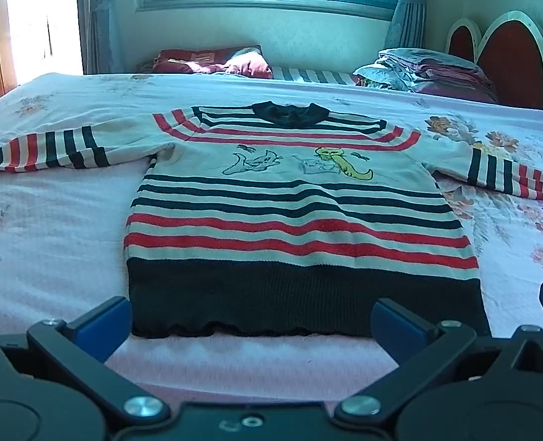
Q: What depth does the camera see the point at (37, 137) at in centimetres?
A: About 55.9 centimeters
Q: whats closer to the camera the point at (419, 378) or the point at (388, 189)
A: The point at (419, 378)
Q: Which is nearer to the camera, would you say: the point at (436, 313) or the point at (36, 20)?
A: The point at (436, 313)
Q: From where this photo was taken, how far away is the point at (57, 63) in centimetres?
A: About 305.9 centimeters
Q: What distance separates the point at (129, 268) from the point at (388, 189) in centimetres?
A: About 37.2 centimeters
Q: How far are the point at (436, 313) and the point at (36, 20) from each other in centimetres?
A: About 439.6 centimeters
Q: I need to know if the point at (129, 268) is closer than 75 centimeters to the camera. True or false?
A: True
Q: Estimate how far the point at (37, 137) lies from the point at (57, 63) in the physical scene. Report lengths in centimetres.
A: About 337.5 centimeters
